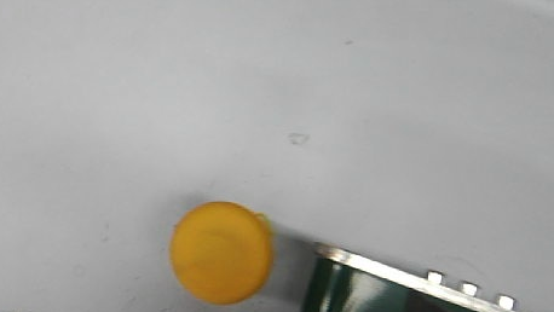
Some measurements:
The yellow button is roughly 0.038m across.
The depth of the yellow button is 0.219m.
